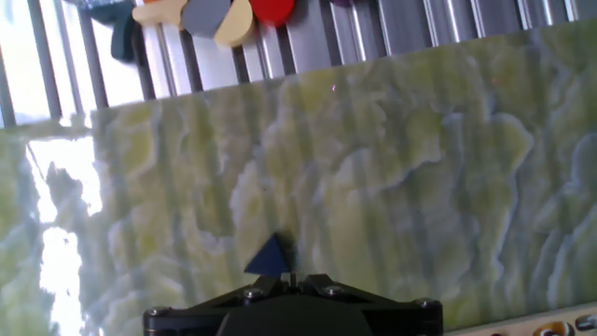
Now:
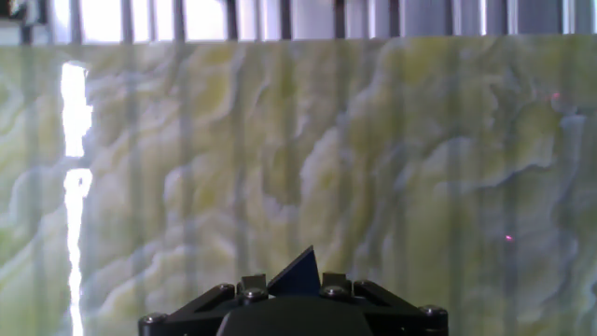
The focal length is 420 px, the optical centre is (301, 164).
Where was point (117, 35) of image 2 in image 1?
[47, 113]
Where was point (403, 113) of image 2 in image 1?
[309, 137]
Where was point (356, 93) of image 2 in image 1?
[266, 127]
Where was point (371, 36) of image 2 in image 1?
[270, 77]
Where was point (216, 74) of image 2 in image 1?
[140, 131]
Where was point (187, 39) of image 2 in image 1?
[109, 106]
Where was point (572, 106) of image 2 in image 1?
[449, 107]
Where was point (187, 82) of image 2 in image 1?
[115, 143]
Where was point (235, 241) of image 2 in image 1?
[180, 278]
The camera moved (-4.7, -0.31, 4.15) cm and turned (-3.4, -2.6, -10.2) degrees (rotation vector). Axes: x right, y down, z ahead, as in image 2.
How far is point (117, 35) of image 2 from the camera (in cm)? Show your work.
In image 1: (47, 113)
Lens distortion: small
Without the rotation = (47, 113) rotated by (3.4, 2.6, 10.2) degrees = (84, 47)
Disparity in x = 84 − 117 = -33 px
Pixels from centre = 84 − 301 = -217 px
Depth = (focal length × move right − pixels from centre × move ahead) / disparity = (420 × (-4.7) − (-217) × 4.15) / (-33) = (-1974 − (-900.55)) / (-33) = -1073.45 / (-33) = 32.5 cm
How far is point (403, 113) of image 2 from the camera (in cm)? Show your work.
In image 1: (309, 137)
Lens distortion: small
Without the rotation = (309, 137) rotated by (3.4, 2.6, 10.2) degrees = (335, 115)
Disparity in x = 335 − 403 = -68 px
Pixels from centre = 335 − 301 = 34 px
Depth = (focal length × move right − pixels from centre × move ahead) / disparity = (420 × (-4.7) − 34 × 4.15) / (-68) = (-1974 − 141.1) / (-68) = -2115.1 / (-68) = 31.1 cm
